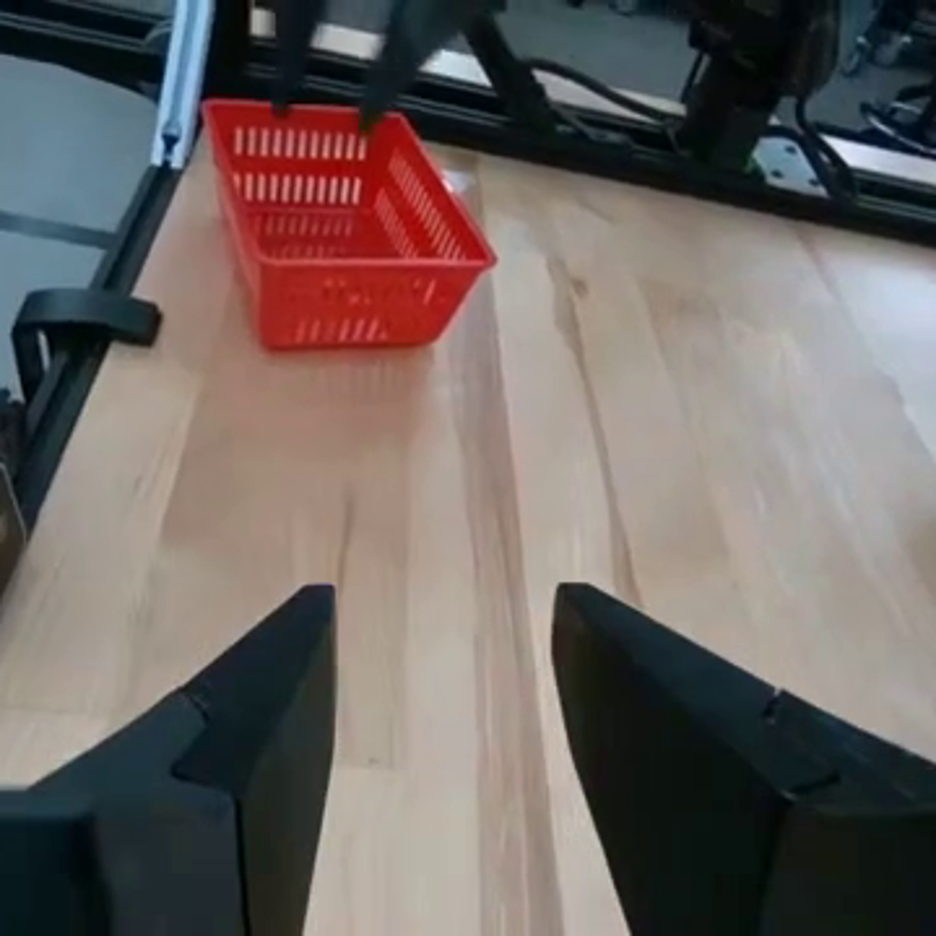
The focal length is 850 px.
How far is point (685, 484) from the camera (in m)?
0.382
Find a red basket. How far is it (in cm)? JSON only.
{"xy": [378, 217], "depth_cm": 47.7}
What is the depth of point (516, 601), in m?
0.316
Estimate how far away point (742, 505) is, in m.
0.379
